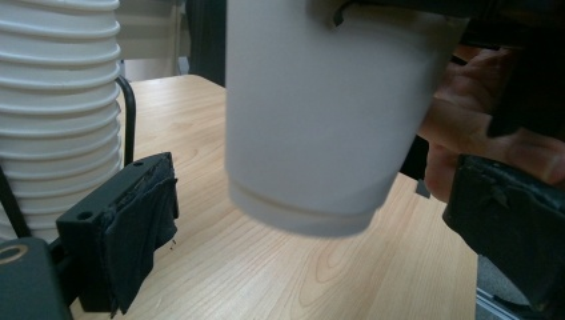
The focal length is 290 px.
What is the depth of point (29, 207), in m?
0.179
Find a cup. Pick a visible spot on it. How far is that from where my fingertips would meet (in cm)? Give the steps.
Where the fingertips would meet: at (308, 176), depth ≈ 11.2 cm
Cup: at (331, 92), depth ≈ 7.2 cm
Forward = object depth - fingertip depth = 7.2 - 11.2 = -4.0 cm
Right of the fingertips ≈ 0.2 cm
Down from the fingertips ≈ -2.3 cm
Distance = √(forward² + right² + down²) = √((-4.0)² + 0.2² + (-2.3)²) = 4.6 cm
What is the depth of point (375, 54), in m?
0.067
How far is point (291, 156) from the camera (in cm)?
8.3
